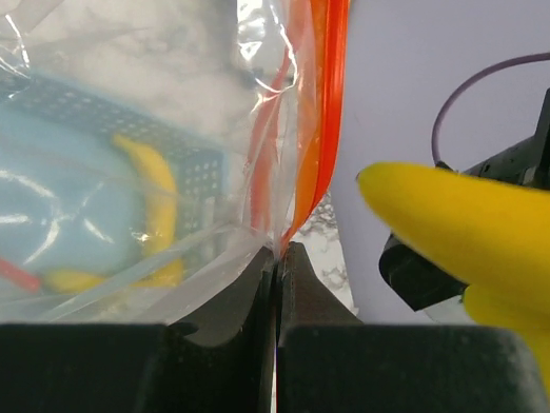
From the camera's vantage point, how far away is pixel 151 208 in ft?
1.646

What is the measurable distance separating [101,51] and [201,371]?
0.538m

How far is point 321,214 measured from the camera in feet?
2.705

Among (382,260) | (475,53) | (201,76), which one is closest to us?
(382,260)

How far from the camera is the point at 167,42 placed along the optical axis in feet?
1.910

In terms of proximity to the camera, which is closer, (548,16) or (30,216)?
(30,216)

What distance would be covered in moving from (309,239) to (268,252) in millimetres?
653

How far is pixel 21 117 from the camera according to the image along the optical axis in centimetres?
40.7

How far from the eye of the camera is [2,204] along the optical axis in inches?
15.41

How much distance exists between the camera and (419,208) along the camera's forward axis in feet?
0.444

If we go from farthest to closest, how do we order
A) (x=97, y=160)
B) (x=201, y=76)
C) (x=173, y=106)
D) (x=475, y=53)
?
(x=475, y=53) > (x=201, y=76) > (x=173, y=106) > (x=97, y=160)

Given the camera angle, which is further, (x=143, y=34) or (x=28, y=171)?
(x=143, y=34)

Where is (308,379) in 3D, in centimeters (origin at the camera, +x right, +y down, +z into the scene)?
(0.3, 1.3, 3.1)

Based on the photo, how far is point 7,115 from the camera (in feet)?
1.304

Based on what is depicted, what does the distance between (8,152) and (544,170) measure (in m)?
0.437

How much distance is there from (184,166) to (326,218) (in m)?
0.384

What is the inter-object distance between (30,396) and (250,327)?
0.050 m

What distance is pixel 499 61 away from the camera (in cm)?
67.6

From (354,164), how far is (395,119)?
127 millimetres

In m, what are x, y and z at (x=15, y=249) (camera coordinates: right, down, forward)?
(-0.237, 0.039, 0.391)

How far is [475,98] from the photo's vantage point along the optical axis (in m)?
0.707

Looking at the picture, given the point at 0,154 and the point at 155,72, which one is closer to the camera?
the point at 0,154

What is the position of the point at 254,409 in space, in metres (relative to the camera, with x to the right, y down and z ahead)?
(-0.003, 0.032, 0.066)
